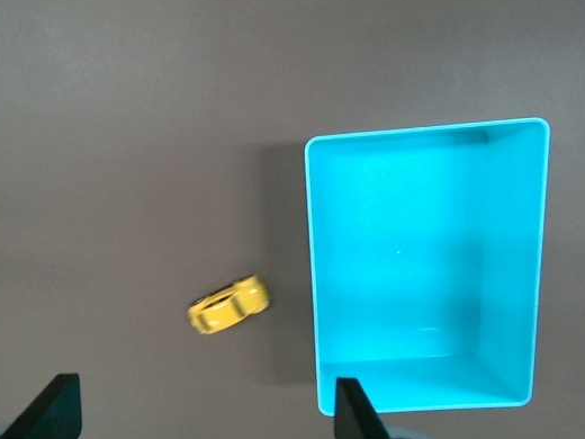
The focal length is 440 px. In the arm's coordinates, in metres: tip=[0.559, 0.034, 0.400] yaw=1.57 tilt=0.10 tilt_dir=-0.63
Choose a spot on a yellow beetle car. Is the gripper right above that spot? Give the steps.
Yellow beetle car: at (243, 298)
Going straight down, the gripper lands at: (246, 212)
Error right in the picture ~ -0.004 m
Error up in the picture ~ -0.109 m
Picture right, in the arm's axes = (cos(yaw), sin(yaw)) = (cos(1.57), sin(1.57)) = (0.001, 1.000)
Picture up, in the arm's axes = (-sin(yaw), cos(yaw)) = (-1.000, 0.001)
Move = error right * picture right + error up * picture up = -0.004 * (0.001, 1.000) + (-0.109) * (-1.000, 0.001) = (0.109, -0.004) m
Goal = tip + move = (0.559, 0.034) + (0.109, -0.004) = (0.668, 0.030) m
Distance to move = sqrt(0.109**2 + (-0.004)**2) = 0.109 m
Lined up (within 0.02 m)? 0.109 >= 0.02, so no
